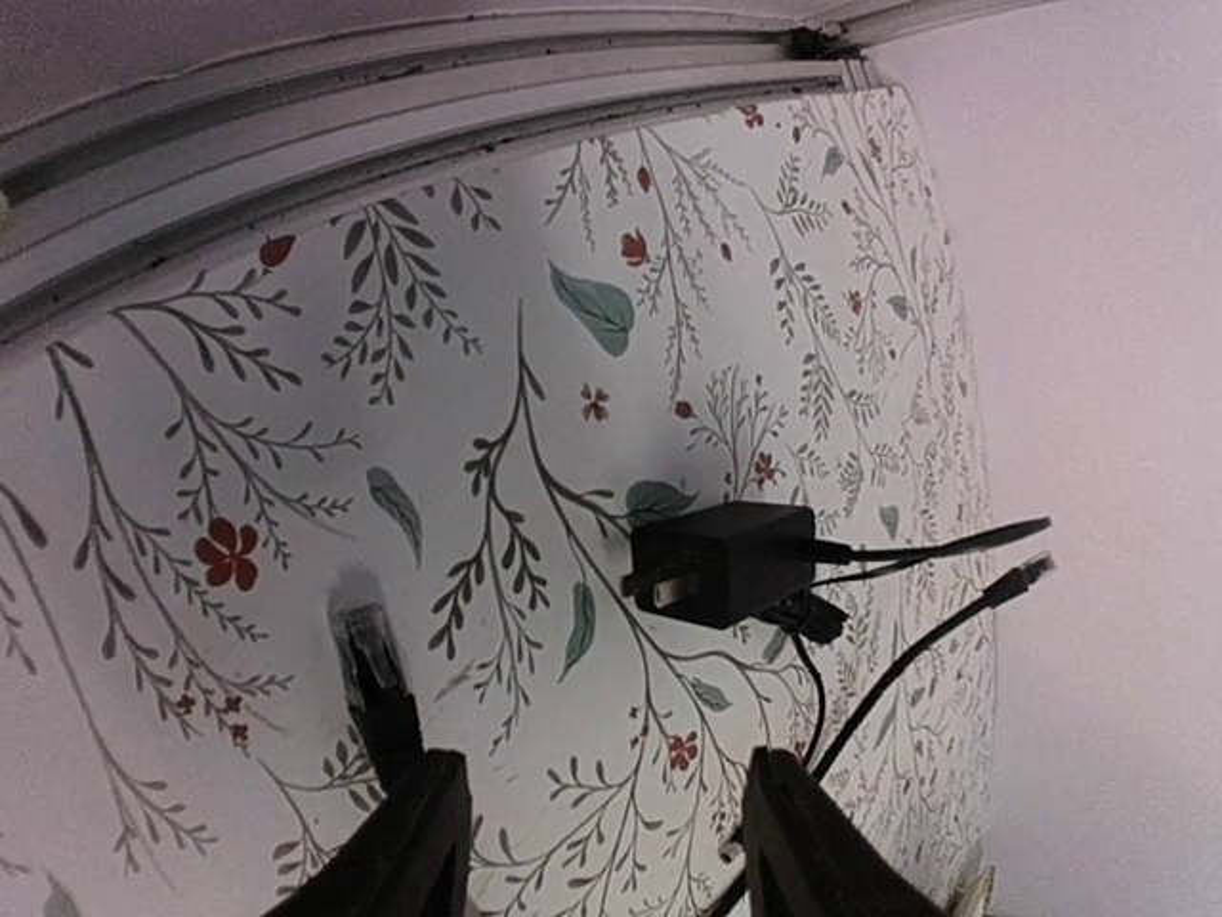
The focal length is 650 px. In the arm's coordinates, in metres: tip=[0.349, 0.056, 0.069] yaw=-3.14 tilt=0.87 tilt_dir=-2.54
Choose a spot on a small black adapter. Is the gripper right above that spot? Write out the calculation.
Small black adapter: at (715, 564)
Spot straight below the gripper: (411, 674)
Offset right in the picture ≈ 0.072 m
Offset up in the picture ≈ 0.021 m
Picture right, in the arm's axes = (cos(yaw), sin(yaw)) = (cos(-3.14), sin(-3.14)) = (-1.000, -0.002)
Picture up, in the arm's axes = (-sin(yaw), cos(yaw)) = (0.002, -1.000)
Move = offset right * picture right + offset up * picture up = 0.072 * (-1.000, -0.002) + 0.021 * (0.002, -1.000) = (-0.072, -0.021) m
New position = tip + move = (0.349, 0.056) + (-0.072, -0.021) = (0.277, 0.035) m
Distance to move = sqrt((-0.072)^2 + (-0.021)^2) = 0.075 m
Lined up (within 0.02 m)? 0.075 >= 0.02, so no
